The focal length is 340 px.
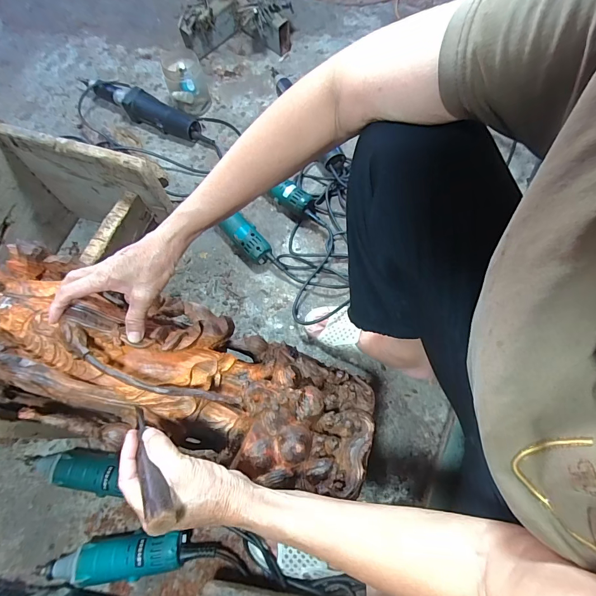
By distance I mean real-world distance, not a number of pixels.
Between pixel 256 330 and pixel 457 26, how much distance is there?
1.804ft

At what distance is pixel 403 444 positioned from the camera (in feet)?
1.90

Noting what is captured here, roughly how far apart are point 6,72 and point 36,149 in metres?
0.76

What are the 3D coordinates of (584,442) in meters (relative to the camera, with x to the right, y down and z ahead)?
(0.166, 0.084, 0.197)

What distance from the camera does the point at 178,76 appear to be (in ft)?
2.70

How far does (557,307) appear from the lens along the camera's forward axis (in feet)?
0.61

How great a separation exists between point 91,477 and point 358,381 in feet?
1.43

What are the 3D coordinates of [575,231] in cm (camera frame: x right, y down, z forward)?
(13.8, -3.3, 17.0)

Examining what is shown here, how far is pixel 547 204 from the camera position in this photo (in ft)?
0.59

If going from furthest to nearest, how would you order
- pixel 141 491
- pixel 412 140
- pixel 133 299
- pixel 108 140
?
pixel 108 140
pixel 133 299
pixel 141 491
pixel 412 140

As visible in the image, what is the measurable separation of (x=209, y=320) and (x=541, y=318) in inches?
15.73

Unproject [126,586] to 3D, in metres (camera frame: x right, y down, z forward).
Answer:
(-0.253, 0.425, 0.502)

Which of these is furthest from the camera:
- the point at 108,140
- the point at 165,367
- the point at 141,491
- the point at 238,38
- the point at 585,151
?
the point at 238,38

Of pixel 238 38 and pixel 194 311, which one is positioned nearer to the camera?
pixel 194 311

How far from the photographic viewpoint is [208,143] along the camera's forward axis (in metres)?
0.87

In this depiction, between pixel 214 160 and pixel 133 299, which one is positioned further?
pixel 214 160

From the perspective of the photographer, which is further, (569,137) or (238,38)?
(238,38)

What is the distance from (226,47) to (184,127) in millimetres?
376

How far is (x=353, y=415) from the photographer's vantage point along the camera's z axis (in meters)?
0.43

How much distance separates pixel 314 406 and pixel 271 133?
0.30 m

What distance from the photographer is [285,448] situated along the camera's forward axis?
386 millimetres

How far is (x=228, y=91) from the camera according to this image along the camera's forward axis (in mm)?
948

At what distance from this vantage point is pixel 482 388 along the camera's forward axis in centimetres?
23.5
